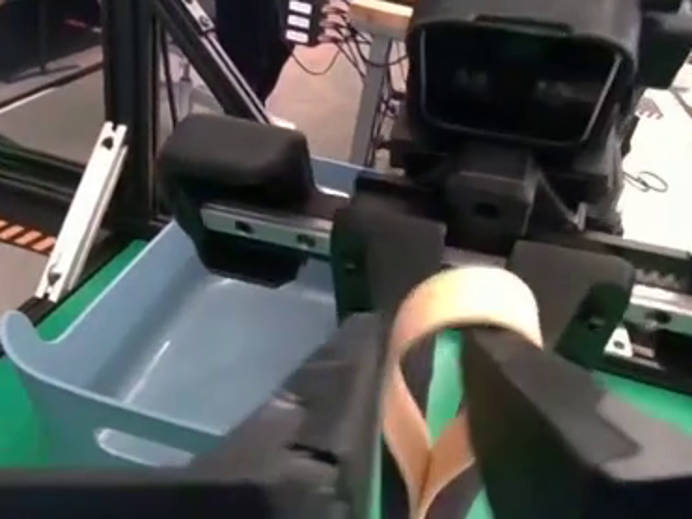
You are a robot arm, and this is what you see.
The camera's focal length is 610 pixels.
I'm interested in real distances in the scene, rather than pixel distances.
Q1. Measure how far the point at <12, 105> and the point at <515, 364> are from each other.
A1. 296.3 centimetres

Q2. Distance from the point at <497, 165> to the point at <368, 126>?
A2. I get 172.8 centimetres.

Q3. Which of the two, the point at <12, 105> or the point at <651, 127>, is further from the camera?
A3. The point at <651, 127>.

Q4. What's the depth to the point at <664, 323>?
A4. Approximately 16.1 centimetres.

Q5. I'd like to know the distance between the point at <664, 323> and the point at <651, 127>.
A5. About 407.8 centimetres, straight-line.

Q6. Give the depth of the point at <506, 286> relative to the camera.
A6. I'd say 10.5 centimetres.

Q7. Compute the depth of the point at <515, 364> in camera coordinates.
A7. Its depth is about 8.2 centimetres.

